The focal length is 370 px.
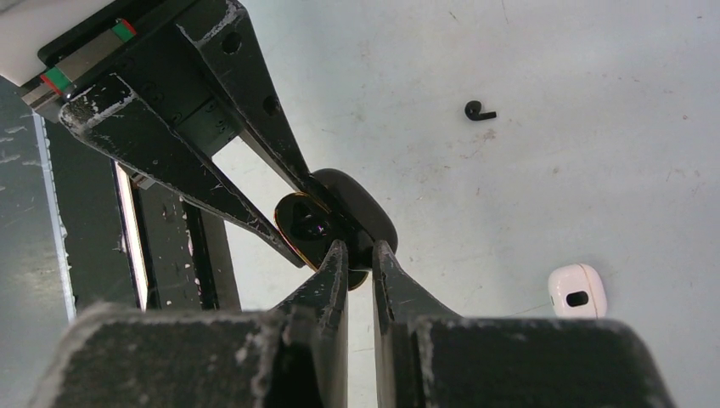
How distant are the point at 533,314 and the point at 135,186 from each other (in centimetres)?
40.0

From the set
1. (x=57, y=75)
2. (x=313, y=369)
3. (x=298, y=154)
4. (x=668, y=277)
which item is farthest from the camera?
(x=668, y=277)

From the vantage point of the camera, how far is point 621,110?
0.349 metres

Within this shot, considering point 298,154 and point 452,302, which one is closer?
point 298,154

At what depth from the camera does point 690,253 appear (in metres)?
0.340

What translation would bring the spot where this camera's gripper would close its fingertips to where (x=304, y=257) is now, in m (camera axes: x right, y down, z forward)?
(-0.026, 0.006, 0.015)

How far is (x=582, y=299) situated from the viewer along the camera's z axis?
31.6cm

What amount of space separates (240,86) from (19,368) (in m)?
0.396

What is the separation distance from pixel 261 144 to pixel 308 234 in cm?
4.4

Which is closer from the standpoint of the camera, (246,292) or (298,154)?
(298,154)

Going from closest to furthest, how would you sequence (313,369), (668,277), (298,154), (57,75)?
(313,369)
(57,75)
(298,154)
(668,277)

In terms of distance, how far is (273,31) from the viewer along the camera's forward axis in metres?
0.359

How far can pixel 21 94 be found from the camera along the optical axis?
10.9 centimetres

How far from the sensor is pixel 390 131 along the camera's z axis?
35.1 centimetres

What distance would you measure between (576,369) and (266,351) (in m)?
0.028

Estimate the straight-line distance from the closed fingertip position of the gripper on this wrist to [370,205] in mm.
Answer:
21

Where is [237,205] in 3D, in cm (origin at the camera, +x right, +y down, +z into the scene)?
(-5.5, 0.0, 15.9)

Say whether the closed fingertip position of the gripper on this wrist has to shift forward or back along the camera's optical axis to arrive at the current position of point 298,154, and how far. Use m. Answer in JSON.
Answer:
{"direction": "forward", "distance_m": 0.019}

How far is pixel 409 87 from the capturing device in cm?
35.3

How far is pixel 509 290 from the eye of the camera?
1.120 feet

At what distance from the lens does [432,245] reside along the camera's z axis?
0.345 m

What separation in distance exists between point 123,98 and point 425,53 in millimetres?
304

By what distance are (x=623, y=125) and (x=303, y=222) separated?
0.342 meters

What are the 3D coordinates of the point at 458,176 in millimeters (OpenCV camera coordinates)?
(90, -27, 348)

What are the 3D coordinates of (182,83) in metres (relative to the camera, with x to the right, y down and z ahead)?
(-0.070, -0.046, 0.140)

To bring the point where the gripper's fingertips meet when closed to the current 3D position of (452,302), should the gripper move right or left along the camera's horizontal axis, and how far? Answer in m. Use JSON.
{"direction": "right", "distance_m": 0.085}

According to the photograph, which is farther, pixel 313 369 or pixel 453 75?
pixel 453 75
